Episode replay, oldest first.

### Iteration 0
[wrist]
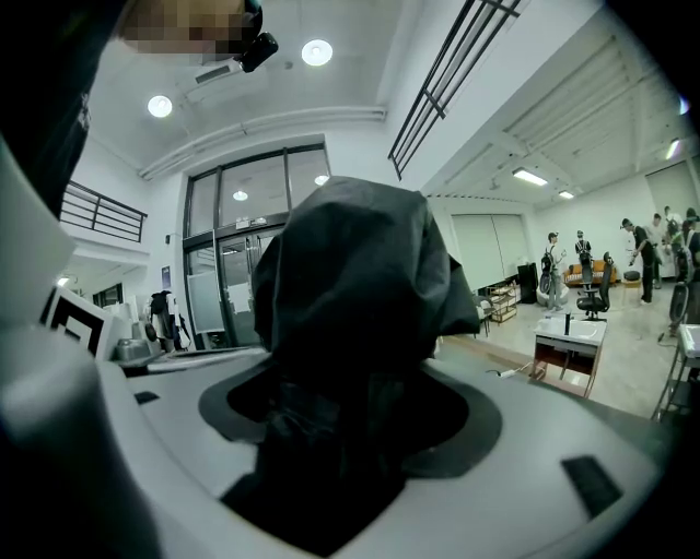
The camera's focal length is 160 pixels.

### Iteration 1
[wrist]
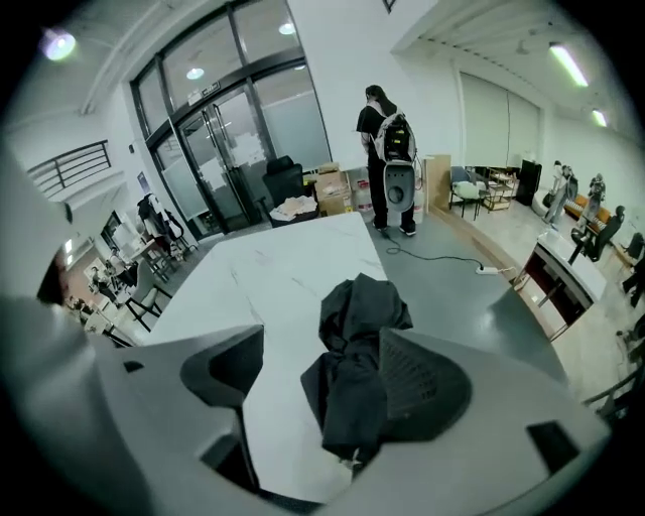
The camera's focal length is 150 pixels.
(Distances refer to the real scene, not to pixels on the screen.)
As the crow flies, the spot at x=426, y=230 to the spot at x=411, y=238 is 0.9 feet.
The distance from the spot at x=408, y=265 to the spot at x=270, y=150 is 8.7 feet.
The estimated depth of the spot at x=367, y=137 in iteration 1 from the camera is 4.1 feet.
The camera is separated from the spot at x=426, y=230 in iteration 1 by 5.2 feet.
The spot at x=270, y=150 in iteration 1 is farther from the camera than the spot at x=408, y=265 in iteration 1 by 3.1 feet.
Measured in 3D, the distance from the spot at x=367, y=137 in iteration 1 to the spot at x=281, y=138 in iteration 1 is 5.3 feet.
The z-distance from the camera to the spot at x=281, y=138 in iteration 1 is 7.0 feet.
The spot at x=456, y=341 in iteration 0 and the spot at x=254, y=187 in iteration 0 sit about 16.5 feet from each other.
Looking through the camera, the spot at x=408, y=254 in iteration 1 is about 4.5 feet away.
